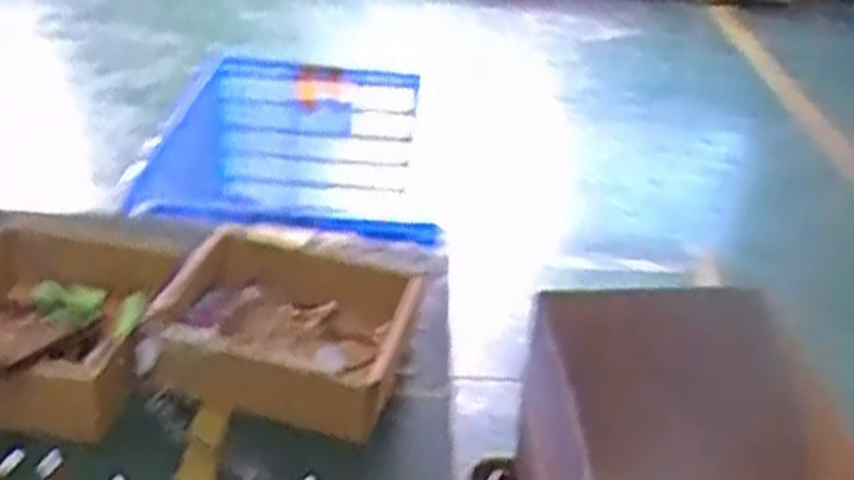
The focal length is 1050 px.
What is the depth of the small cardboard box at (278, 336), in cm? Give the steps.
Endpoints: (154, 299), (401, 364)
Real size ≈ 18.0 cm
Apparent size = √((401 - 154)² + (364 - 299)²) = 255 px
Distance from the camera = focal length × real size / apparent size = 1050 × 18.0 / 255 = 74.1 cm
